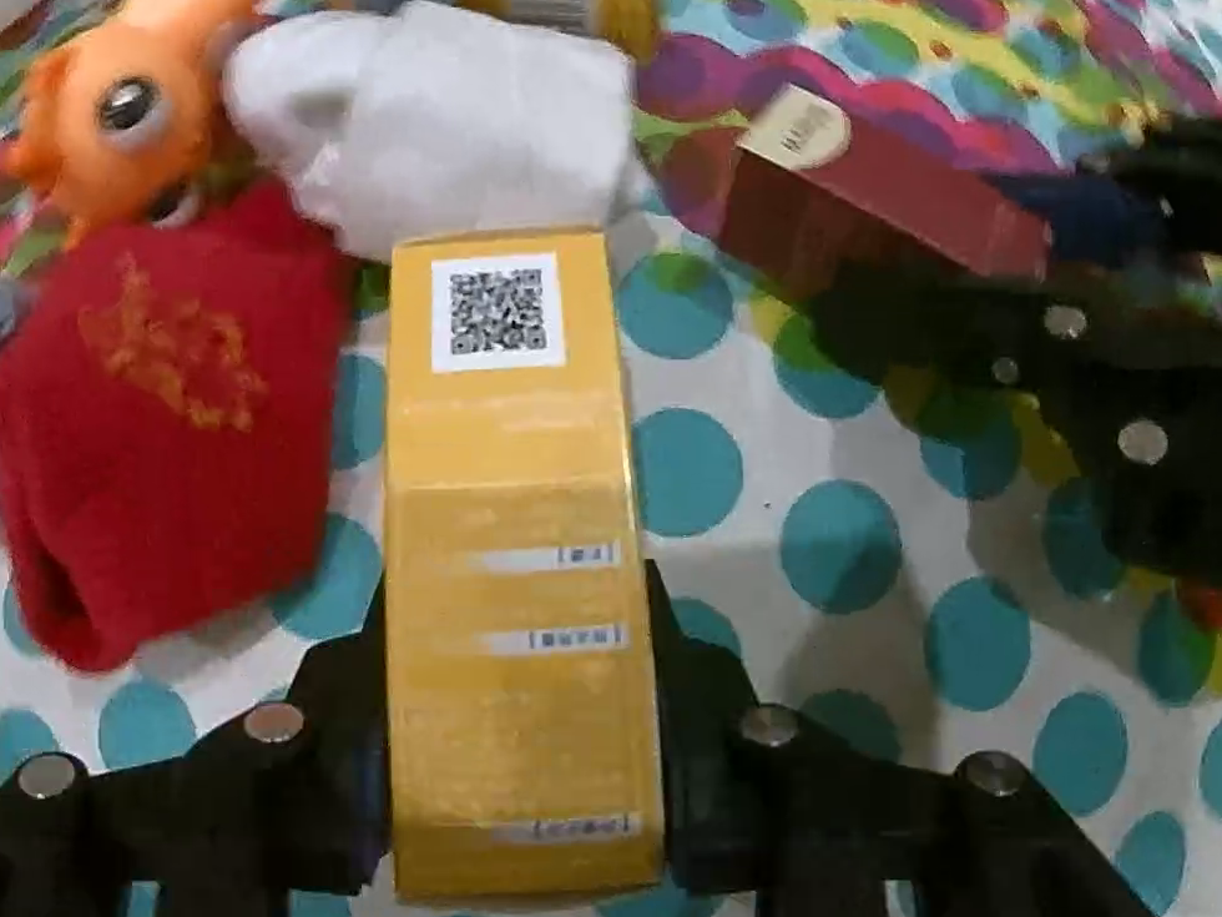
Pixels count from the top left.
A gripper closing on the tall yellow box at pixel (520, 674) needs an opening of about 2.9 centimetres.
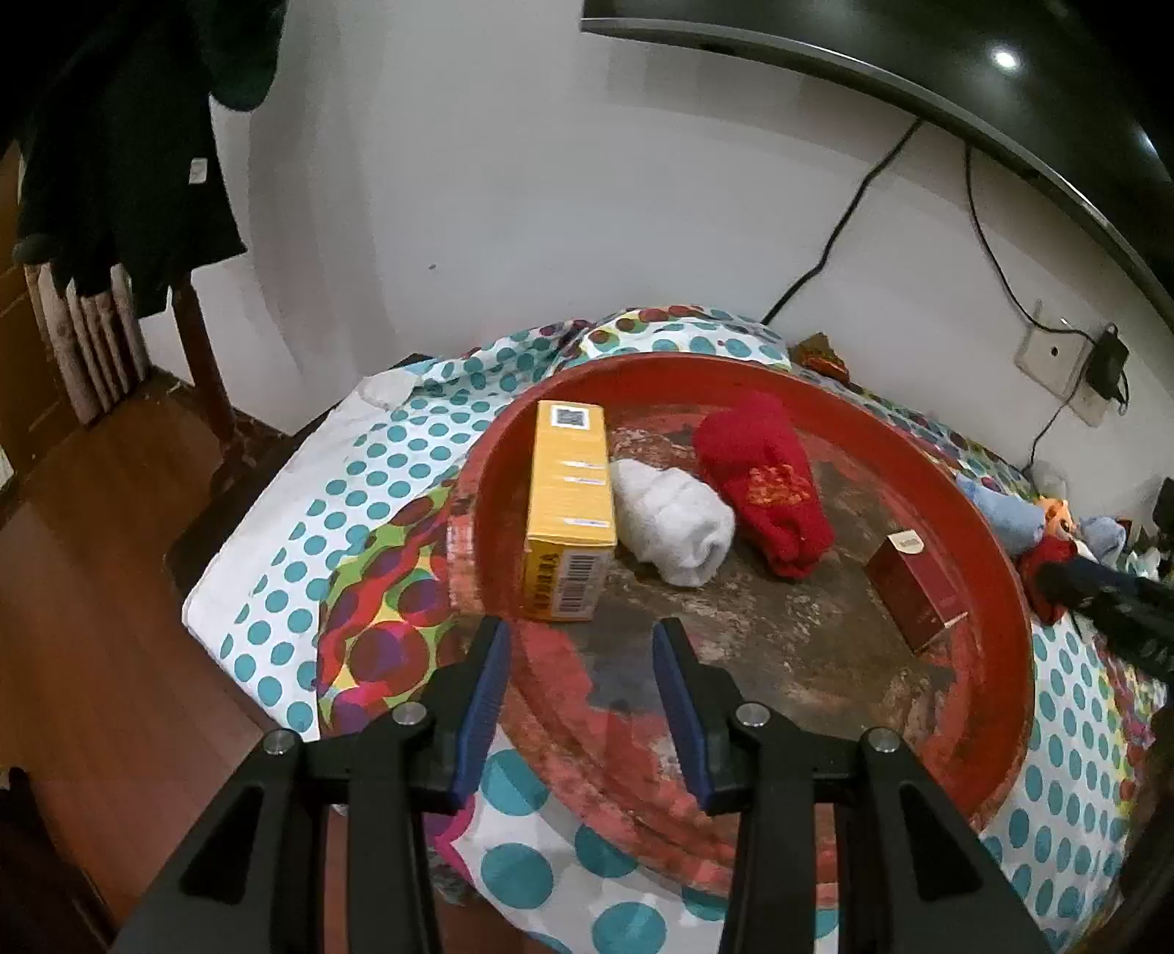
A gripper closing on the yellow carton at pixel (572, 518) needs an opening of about 3.0 centimetres.
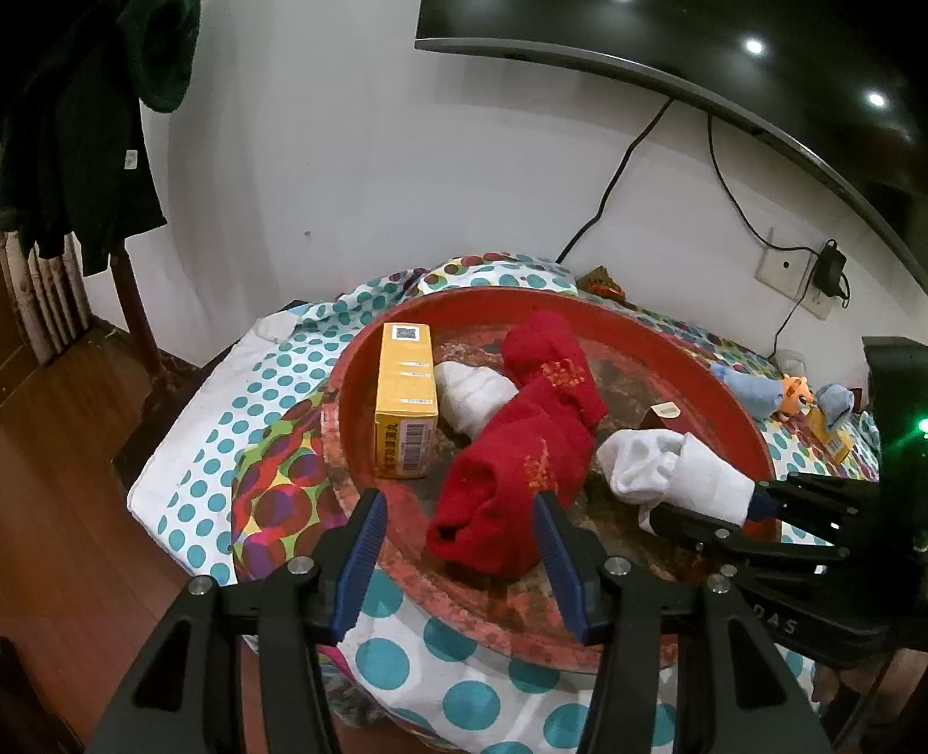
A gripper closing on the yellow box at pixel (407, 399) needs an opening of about 3.0 centimetres.
